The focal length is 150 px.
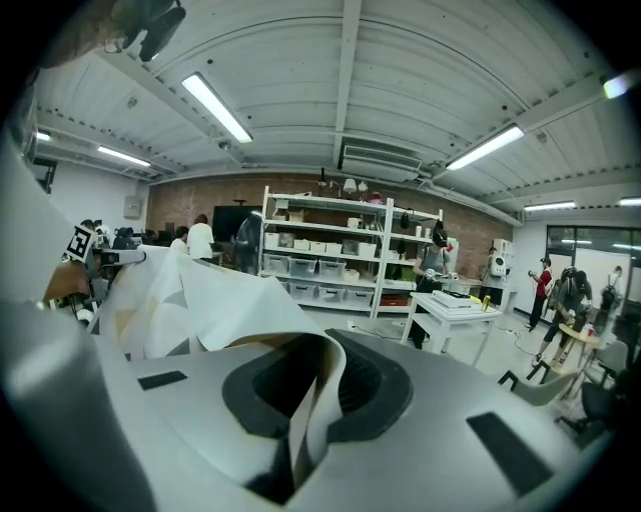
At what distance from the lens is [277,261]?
240.8cm

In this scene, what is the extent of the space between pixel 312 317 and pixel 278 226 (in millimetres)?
1819

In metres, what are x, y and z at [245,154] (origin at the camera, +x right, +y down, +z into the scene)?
(-1.584, -2.184, 2.643)

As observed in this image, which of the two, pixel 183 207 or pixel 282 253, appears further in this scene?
pixel 183 207

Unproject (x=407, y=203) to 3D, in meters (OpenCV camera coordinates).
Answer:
(1.795, -1.129, 2.807)

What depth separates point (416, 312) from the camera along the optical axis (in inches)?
59.71

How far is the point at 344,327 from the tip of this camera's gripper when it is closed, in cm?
222.0

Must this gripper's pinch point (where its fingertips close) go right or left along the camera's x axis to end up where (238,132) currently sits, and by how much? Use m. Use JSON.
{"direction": "left", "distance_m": 1.034}

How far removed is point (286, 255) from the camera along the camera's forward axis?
2561mm

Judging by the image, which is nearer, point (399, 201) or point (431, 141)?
point (431, 141)

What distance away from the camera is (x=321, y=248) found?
7.725ft

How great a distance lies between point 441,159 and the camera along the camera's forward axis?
1848 millimetres

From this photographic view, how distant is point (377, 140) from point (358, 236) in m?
1.69

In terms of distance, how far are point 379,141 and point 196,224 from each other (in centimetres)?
303.1

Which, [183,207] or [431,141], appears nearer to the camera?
[431,141]

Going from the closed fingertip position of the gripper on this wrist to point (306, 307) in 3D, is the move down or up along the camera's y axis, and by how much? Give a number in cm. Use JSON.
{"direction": "down", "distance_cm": 82.8}

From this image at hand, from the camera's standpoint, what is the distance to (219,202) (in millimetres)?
2961

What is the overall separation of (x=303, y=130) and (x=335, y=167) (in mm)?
1034

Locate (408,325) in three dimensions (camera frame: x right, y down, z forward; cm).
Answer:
(94.9, 74.1, 143.4)

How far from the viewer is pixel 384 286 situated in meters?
2.39

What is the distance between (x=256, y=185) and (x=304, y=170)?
42.09 inches

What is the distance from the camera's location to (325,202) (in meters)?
2.39

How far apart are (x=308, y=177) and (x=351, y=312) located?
2.72m

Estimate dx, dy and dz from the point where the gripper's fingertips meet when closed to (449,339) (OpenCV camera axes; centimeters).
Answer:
(166.8, 101.1, 135.9)

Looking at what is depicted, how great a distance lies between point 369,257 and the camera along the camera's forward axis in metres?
2.34
